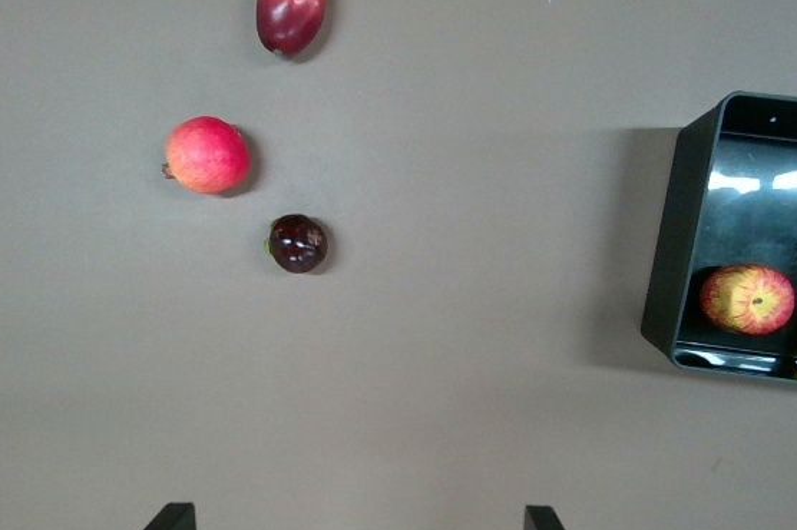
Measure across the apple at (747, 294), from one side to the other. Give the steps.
Actual size ≈ 6.7 cm
Opposite edges: (747, 264), (747, 334)
Size in the image = 334 − 264 = 70 px
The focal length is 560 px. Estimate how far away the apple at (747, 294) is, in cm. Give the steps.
Depth = focal length × actual size / size in the image = 560 × 6.7 / 70 = 53.6 cm
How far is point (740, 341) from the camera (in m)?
0.588
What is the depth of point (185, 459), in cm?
65.5
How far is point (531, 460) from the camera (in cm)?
62.5
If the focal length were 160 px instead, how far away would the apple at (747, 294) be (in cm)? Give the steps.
Depth = focal length × actual size / size in the image = 160 × 6.7 / 70 = 15.3 cm
